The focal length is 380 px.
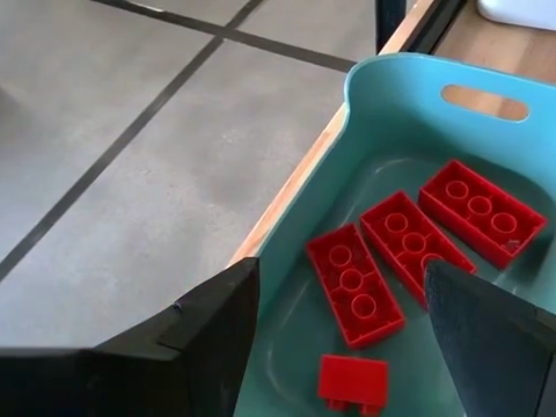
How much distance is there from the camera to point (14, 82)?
6.791ft

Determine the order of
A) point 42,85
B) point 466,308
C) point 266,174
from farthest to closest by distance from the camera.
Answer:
point 42,85
point 266,174
point 466,308

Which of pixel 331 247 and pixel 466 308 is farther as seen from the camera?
pixel 331 247

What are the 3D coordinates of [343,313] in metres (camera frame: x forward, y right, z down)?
(0.200, 0.036, 0.057)

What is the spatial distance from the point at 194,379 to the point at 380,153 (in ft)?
0.706

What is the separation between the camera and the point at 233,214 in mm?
1277

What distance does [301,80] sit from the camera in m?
1.533

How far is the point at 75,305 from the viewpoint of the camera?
1.270 metres

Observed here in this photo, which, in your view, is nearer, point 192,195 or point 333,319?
point 333,319

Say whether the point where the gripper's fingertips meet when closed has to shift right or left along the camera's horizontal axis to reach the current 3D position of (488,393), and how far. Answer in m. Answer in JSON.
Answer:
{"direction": "right", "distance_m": 0.021}

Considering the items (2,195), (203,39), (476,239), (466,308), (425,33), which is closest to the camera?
(466,308)

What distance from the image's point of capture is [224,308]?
0.076m

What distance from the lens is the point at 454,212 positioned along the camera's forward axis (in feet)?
0.666

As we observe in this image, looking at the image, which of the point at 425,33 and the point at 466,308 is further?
the point at 425,33

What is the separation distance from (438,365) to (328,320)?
0.208 ft

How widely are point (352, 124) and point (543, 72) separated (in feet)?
0.552

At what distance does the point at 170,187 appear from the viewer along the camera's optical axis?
4.636 feet

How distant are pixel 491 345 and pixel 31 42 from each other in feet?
9.034

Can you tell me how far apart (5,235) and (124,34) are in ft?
3.829

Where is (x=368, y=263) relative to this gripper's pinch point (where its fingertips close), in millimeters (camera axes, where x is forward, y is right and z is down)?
(101, 31, 11)

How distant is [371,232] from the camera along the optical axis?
0.215 meters

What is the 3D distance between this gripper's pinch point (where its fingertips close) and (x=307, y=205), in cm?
11.3

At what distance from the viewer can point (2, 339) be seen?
4.203 ft

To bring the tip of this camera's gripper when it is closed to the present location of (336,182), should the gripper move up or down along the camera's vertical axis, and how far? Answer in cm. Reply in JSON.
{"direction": "up", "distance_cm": 3.6}

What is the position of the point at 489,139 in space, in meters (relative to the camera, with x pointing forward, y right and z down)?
(0.209, 0.124, -0.041)

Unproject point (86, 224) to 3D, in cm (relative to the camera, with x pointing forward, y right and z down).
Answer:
(143.5, -69.3, 5.8)

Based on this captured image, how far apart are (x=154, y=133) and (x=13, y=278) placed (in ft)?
2.366
